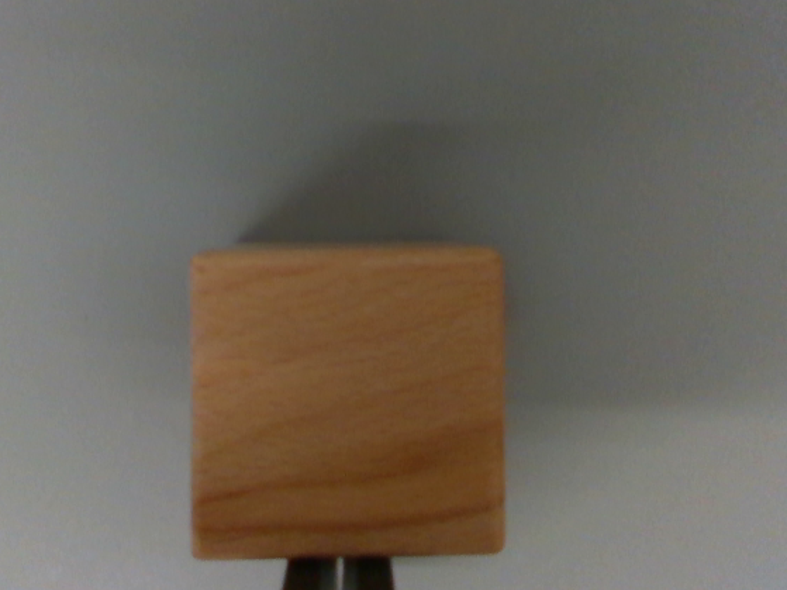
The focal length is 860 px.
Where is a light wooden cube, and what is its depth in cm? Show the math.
Pixel: (348, 400)
Opposite edges: (192, 403), (503, 403)
Size in the image = 503 - 192 = 311 px
True size ≈ 4.2 cm
Distance = focal length * true size / size in the image = 860 * 4.2 / 311 = 11.6 cm
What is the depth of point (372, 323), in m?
0.12
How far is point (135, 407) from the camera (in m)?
0.16
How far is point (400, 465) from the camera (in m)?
0.12
